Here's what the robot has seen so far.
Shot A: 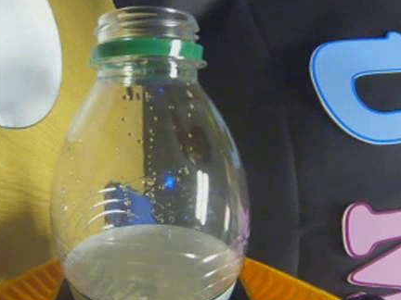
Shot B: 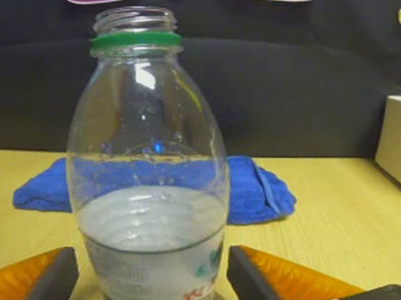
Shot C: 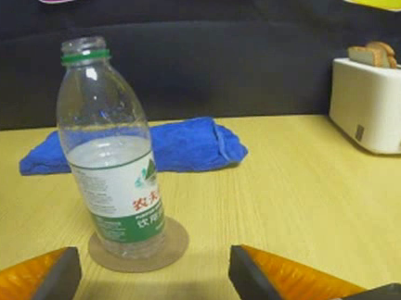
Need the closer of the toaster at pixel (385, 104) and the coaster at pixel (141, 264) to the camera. the coaster
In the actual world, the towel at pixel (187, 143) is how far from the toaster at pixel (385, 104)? 32 centimeters
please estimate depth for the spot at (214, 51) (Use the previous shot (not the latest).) 41 centimeters
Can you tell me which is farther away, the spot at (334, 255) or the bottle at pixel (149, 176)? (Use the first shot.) the spot at (334, 255)
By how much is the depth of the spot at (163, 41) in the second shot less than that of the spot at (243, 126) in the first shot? 41 centimeters
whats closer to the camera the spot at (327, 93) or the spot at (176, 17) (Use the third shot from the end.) the spot at (176, 17)
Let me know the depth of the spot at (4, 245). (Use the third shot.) 26 centimeters
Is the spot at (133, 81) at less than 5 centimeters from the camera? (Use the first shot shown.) no
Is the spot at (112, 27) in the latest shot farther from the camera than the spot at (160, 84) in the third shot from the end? yes
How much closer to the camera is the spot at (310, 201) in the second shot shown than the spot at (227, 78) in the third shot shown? 18 centimeters
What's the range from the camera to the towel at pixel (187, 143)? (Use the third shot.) 46 centimeters
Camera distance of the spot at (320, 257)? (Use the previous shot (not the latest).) 25 centimeters
